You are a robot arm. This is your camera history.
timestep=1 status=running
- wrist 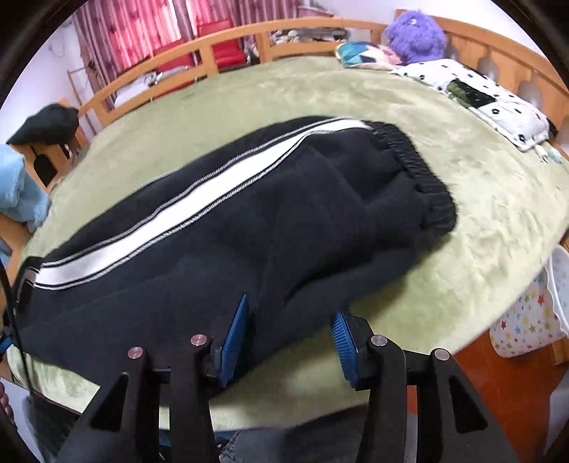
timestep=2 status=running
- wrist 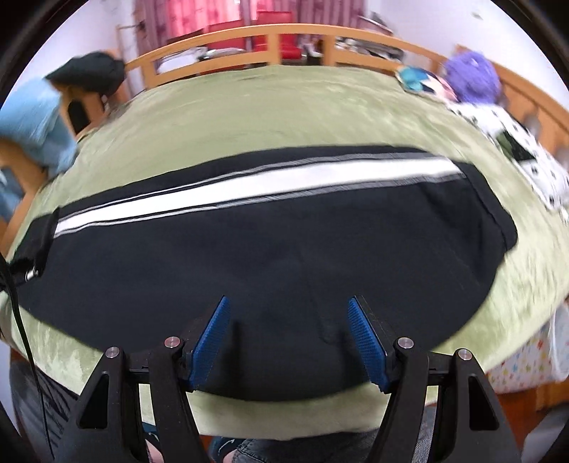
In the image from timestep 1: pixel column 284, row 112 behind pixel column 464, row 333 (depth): 0.277 m.
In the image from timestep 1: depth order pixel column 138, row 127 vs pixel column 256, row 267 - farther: Pixel column 138, row 127.
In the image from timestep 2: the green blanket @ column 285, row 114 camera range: 0.436 m.
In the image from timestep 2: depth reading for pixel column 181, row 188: 0.254 m.
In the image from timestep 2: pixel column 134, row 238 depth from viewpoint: 0.218 m.
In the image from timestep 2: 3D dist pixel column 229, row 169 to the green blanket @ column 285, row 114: 0.278 m.
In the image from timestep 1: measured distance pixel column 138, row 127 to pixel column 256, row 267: 0.822 m.
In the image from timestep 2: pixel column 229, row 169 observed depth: 0.254 m.
